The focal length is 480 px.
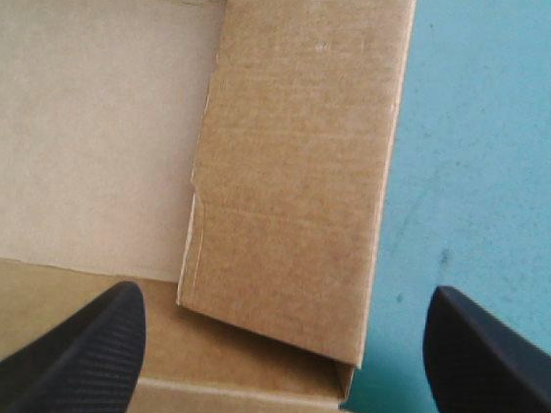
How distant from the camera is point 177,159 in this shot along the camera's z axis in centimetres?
29.9

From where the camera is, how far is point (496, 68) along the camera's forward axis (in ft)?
1.009

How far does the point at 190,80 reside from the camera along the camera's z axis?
30.2 cm

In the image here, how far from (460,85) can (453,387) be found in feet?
0.801

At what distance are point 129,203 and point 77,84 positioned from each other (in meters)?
0.080

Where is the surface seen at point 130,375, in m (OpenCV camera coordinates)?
(-0.033, 0.038, 0.113)

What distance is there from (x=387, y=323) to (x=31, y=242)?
0.720 feet

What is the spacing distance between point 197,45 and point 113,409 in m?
0.244

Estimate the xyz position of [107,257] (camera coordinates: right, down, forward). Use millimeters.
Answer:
(-101, 31, 295)

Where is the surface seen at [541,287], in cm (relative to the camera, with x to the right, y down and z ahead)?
(16.4, 5.0, 30.2)

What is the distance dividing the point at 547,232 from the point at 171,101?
0.813ft

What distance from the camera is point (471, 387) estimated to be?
98mm

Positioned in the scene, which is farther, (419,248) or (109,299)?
(419,248)

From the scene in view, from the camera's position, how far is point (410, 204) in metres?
0.302

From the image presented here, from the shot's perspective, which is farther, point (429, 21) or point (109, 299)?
point (429, 21)

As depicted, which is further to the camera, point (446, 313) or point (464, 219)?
point (464, 219)

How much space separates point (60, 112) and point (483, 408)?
0.931 ft

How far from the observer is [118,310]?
10.4 cm

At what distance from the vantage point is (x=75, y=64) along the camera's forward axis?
0.300m

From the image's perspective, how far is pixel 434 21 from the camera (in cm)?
30.7

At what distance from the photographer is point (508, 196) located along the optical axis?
30.4 centimetres
